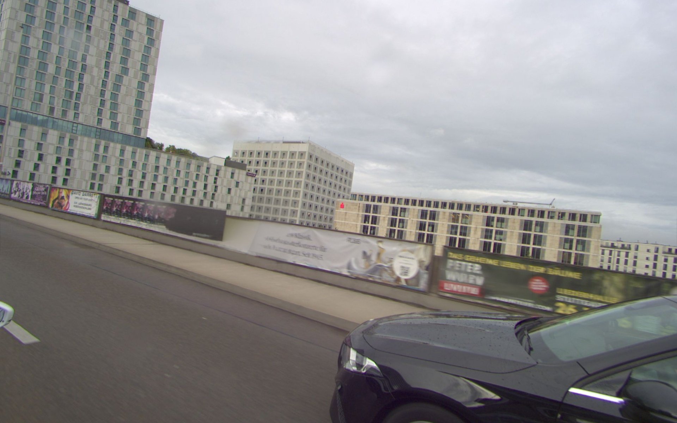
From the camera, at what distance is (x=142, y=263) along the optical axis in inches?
311

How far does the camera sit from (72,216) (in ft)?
43.7

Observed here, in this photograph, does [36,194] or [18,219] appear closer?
[18,219]

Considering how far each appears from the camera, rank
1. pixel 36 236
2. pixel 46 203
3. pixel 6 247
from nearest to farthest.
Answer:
pixel 6 247 → pixel 36 236 → pixel 46 203

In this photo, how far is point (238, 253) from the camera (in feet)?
29.6

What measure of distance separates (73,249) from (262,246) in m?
4.45

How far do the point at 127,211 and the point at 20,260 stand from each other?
5.30m

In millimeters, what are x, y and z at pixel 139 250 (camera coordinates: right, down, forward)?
(-5085, 712, 8812)

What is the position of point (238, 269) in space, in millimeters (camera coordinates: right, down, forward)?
(-2309, 1074, 7932)

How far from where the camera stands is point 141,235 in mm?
11161

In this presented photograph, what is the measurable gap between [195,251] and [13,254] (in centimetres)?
381

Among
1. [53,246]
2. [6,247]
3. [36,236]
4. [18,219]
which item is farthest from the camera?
[18,219]

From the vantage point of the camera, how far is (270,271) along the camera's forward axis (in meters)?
8.24

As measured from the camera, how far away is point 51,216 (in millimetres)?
13968

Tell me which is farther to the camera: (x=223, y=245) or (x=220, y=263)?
(x=223, y=245)

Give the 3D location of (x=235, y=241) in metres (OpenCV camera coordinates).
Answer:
(-2.74, 0.53, 9.09)

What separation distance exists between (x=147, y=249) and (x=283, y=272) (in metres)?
3.79

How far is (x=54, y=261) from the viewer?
22.4ft

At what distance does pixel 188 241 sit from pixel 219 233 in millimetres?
1299

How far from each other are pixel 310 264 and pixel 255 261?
1693mm

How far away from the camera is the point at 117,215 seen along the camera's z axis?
11.8 meters

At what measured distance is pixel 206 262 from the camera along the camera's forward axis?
8381 mm

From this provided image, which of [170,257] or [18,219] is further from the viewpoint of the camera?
[18,219]
